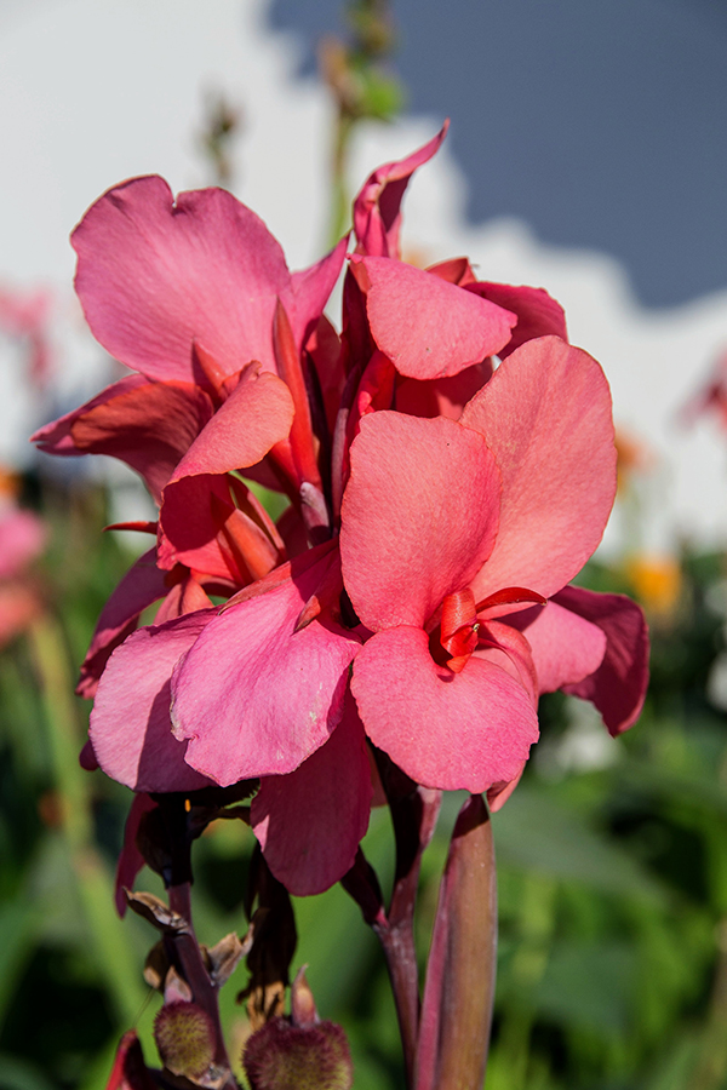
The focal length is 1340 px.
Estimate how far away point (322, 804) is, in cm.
34.3
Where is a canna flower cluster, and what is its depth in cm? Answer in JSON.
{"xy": [361, 523], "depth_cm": 32.5}
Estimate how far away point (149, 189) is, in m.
0.375
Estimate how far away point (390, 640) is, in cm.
32.9
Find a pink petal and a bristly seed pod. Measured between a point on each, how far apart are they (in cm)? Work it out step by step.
Pink petal: pixel (545, 463), depth ≈ 35.4 cm
Bristly seed pod: pixel (184, 1039), depth ≈ 34.1 cm
Offset across the image ≈ 17.5 cm
Depth offset = 35.4 - 34.1 = 1.3 cm
Total distance = √(offset across the image² + depth offset²) = √(17.5² + 1.3²) = 17.5 cm
